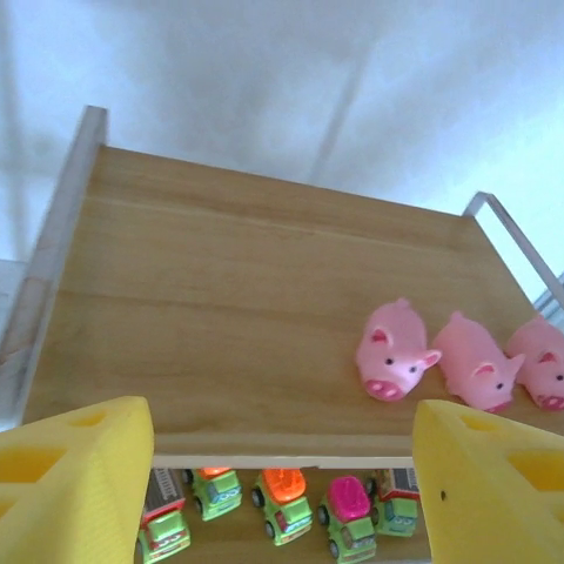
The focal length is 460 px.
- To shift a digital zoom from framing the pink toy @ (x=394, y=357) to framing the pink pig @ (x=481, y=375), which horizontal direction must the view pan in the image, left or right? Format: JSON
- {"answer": "right"}
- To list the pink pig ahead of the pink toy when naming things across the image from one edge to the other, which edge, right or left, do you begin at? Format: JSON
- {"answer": "right"}
